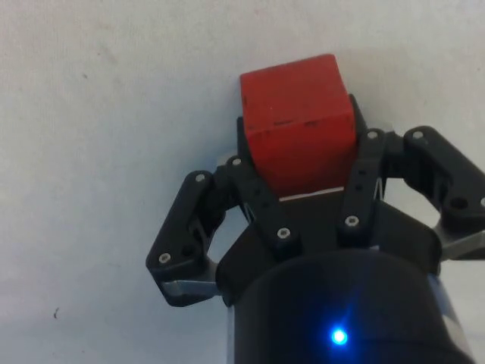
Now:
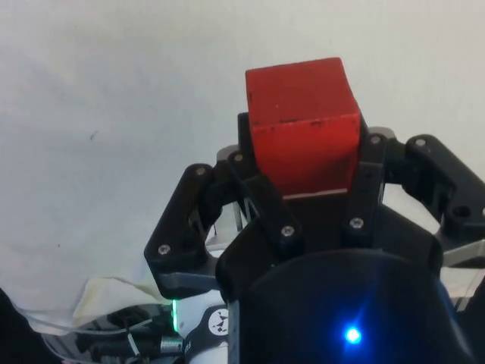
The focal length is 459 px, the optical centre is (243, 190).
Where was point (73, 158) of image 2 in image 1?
[49, 339]
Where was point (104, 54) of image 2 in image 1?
[6, 225]
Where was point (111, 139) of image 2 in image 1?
[80, 310]
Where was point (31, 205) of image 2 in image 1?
out of view
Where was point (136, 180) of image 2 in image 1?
[142, 341]
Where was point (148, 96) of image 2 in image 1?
[99, 254]
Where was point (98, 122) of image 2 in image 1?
[52, 298]
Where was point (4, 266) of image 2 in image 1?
out of view
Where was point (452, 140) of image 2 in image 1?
out of view
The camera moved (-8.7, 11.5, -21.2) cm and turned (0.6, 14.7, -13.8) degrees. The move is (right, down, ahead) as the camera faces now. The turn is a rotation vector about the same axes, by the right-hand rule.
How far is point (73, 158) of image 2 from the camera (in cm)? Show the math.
Same point in image 1: (49, 339)
Lens distortion: small
Corrected for the turn = (49, 339) rotated by (-0.6, -14.7, 13.8) degrees = (-149, 295)
Shift in x = -149 − 73 = -222 px
Pixels from centre = -149 − 243 = -392 px
Depth = (focal length × move right − pixels from centre × move ahead) ÷ shift = (459 × (-8.7) − (-392) × (-21.2)) ÷ (-222) = (-3993.3 − 8310.4) ÷ (-222) = -12303.7 ÷ (-222) = 55.4 cm
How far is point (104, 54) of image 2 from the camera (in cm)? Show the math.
Same point in image 1: (6, 225)
Lens distortion: small
Corrected for the turn = (6, 225) rotated by (-0.6, -14.7, 13.8) degrees = (-172, 152)
Shift in x = -172 − 104 = -276 px
Pixels from centre = -172 − 243 = -415 px
Depth = (focal length × move right − pixels from centre × move ahead) ÷ shift = (459 × (-8.7) − (-415) × (-21.2)) ÷ (-276) = (-3993.3 − 8798) ÷ (-276) = -12791.3 ÷ (-276) = 46.3 cm
